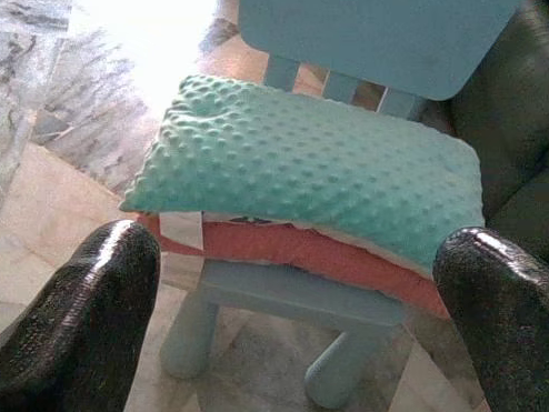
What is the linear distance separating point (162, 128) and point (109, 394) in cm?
51.2

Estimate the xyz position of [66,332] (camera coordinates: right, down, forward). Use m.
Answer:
(-0.029, 0.018, 0.062)

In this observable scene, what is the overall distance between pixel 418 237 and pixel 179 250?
0.284m

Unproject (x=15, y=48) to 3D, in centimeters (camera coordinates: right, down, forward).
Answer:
(-74.7, -45.4, 128.6)

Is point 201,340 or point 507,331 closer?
point 507,331

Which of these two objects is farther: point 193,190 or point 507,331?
point 193,190

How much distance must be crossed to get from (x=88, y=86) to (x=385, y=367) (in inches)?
41.65

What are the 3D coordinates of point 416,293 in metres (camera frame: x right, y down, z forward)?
(0.187, 0.116, 0.590)

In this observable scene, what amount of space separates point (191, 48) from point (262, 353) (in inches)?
41.90

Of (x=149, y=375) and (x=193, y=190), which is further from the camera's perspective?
(x=149, y=375)

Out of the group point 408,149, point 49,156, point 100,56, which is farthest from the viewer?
point 100,56

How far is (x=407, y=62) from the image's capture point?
669 millimetres

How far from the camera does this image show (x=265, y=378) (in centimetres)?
83.2

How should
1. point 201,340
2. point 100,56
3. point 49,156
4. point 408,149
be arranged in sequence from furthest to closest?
1. point 100,56
2. point 49,156
3. point 201,340
4. point 408,149

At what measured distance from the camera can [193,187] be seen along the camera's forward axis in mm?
506

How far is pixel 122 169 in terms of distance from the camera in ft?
3.550

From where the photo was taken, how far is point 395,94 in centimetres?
70.1

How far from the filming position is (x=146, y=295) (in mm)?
92

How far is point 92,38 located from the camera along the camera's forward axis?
1.407 meters

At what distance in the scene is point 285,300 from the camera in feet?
1.975

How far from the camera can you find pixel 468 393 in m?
0.908

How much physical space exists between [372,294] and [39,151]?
858 mm

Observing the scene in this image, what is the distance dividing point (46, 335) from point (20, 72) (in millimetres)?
1393
